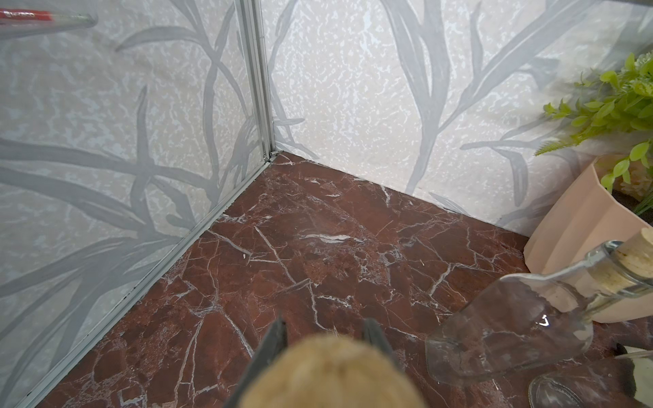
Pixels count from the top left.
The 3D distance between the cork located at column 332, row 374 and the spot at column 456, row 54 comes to 45.9 cm.
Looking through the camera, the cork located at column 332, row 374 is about 6.5 cm away.
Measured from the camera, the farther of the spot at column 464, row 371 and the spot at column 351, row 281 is the spot at column 351, row 281.
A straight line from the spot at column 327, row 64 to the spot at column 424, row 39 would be 18.1 cm long.
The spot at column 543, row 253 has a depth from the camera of 38.6 cm.
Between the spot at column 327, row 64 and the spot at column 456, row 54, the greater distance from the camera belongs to the spot at column 327, row 64.
